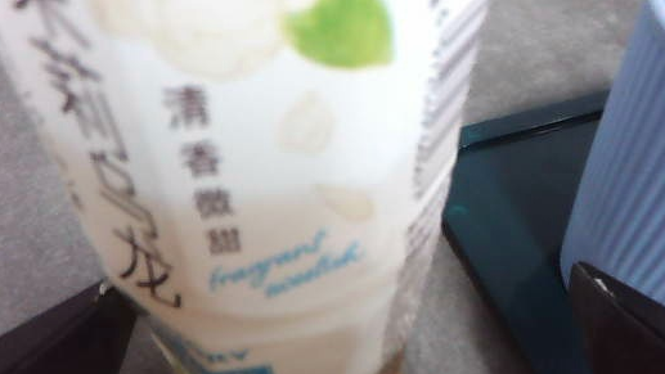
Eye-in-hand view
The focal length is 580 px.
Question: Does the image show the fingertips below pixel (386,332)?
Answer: No.

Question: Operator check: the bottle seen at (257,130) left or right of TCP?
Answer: My answer: left.

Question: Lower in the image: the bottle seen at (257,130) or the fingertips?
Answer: The fingertips are lower in the image.

